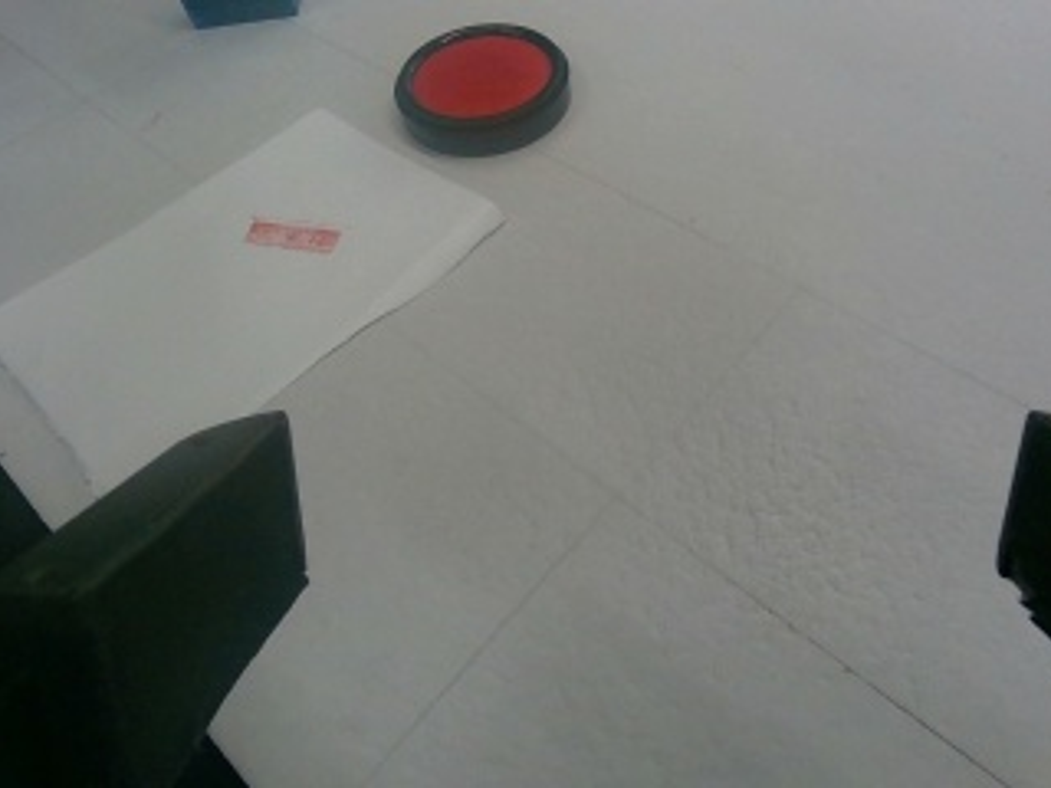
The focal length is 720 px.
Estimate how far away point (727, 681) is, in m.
0.165
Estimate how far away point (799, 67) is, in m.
0.287
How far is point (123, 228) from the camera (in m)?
0.264
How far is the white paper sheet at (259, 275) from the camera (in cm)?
23.8
